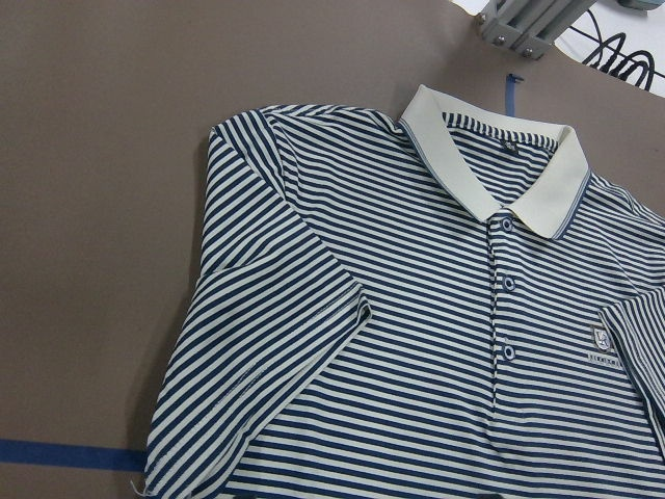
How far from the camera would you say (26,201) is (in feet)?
0.874

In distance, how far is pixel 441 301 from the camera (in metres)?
0.339

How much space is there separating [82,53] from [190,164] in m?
0.099

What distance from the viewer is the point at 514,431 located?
325 mm

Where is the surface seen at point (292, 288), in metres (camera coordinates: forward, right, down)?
(0.297, -0.025, 0.022)

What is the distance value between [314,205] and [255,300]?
81mm

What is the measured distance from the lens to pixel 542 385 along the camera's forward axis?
1.133ft

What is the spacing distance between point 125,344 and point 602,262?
37.4 cm

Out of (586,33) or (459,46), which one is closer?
(459,46)

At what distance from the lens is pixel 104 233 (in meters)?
0.276

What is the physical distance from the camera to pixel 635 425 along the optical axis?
0.365m

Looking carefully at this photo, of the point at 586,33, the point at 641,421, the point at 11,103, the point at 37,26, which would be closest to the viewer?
the point at 11,103

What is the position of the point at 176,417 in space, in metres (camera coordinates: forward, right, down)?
(0.249, -0.081, 0.085)

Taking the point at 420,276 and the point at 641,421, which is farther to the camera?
the point at 641,421

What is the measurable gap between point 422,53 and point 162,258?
0.284 m

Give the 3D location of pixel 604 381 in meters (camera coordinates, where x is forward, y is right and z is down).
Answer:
(0.368, 0.207, 0.098)

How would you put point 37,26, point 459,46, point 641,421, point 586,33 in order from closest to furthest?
point 37,26
point 641,421
point 459,46
point 586,33

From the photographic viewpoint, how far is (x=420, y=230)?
0.354 m

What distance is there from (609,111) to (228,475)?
48.4 cm

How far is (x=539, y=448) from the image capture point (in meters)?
0.328

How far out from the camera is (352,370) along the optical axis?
299mm

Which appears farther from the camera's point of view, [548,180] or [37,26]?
[548,180]

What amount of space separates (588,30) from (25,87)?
0.725m
